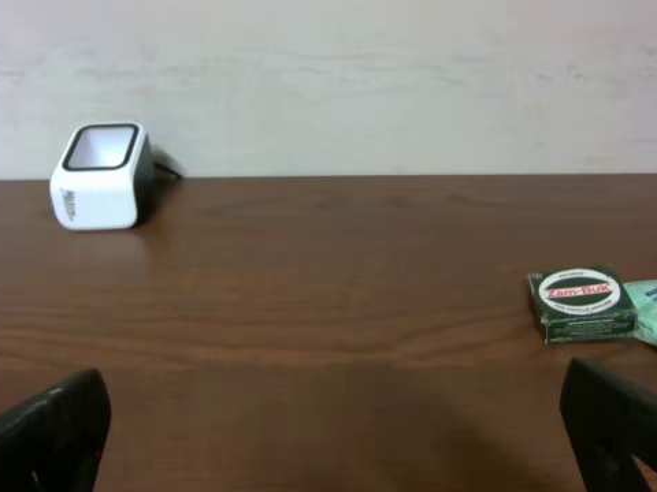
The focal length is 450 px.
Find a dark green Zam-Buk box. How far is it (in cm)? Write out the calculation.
Location: (585, 308)
Opposite edges: (536, 309), (630, 300)
Span in the image = sqrt((630 - 536)^2 + (309 - 300)^2) = 94 px
Real span: about 7.0 cm
Distance = focal length * real span / span in the image = 450 * 7.0 / 94 = 33.5 cm
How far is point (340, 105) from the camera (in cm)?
57.7
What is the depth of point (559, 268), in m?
0.425
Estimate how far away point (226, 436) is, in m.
0.275
